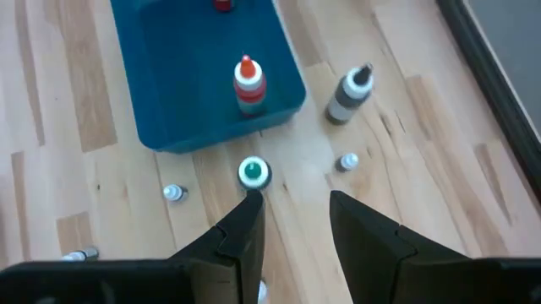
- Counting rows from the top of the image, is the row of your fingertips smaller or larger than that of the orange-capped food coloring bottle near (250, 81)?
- The row number is larger for the fingertips.
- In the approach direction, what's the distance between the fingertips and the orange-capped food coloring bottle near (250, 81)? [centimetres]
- That'd be 17.7 centimetres.
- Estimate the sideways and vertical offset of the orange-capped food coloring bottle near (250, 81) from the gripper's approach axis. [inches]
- You'd move 1.2 inches left and 1.1 inches up.
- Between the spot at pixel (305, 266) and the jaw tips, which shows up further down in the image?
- The spot at pixel (305, 266) is further down in the image.
